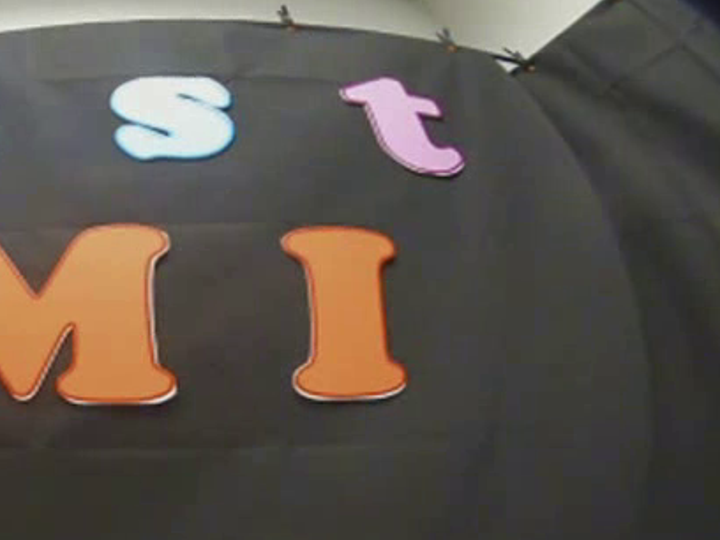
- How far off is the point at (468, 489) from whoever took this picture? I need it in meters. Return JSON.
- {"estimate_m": 0.818}
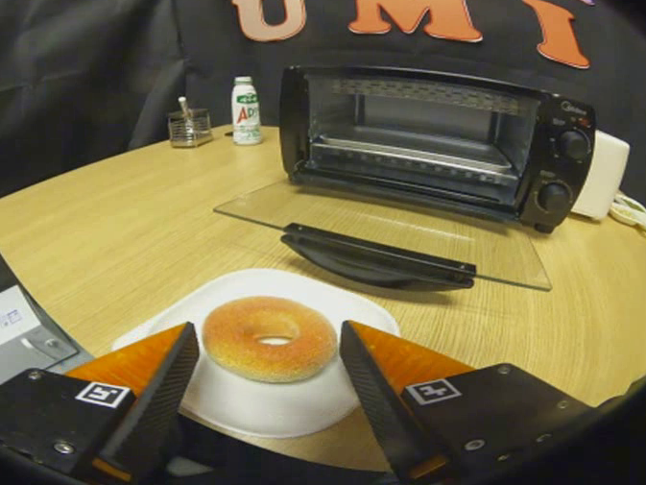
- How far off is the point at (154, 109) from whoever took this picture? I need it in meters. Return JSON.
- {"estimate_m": 0.961}
